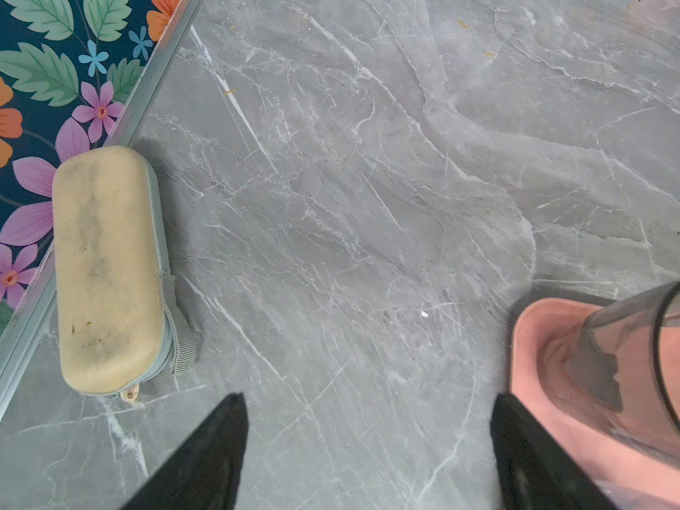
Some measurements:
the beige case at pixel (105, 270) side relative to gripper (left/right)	left
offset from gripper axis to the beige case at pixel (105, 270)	left 19 centimeters, down 6 centimeters
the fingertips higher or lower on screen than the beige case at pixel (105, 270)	lower
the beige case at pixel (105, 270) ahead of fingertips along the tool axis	15 centimeters
